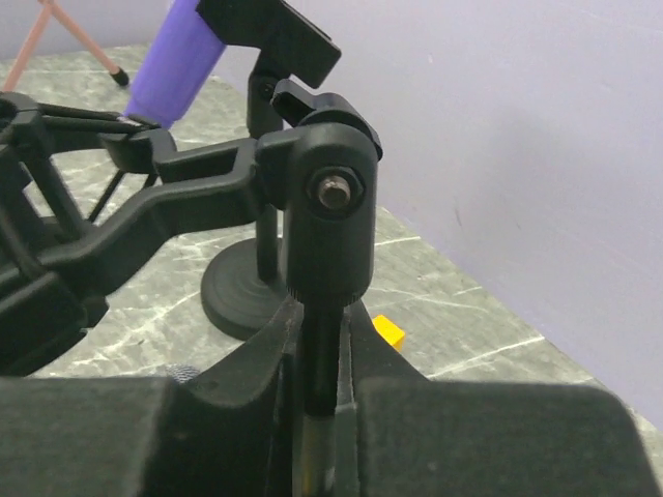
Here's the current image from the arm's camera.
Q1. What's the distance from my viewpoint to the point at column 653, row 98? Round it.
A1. Somewhere near 26 cm.

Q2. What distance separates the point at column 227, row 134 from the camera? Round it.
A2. Somewhere near 58 cm.

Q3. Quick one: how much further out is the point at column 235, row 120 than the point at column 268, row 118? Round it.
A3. The point at column 235, row 120 is farther by 34 cm.

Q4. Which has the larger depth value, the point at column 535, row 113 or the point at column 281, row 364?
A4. The more distant is the point at column 535, row 113.

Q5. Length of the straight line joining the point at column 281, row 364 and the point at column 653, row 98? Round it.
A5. Roughly 29 cm in a straight line.

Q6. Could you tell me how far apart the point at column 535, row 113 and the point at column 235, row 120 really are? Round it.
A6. Around 40 cm, point to point.

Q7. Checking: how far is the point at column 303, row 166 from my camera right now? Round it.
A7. About 8 cm.

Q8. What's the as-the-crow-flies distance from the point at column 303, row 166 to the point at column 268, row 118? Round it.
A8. They're about 20 cm apart.

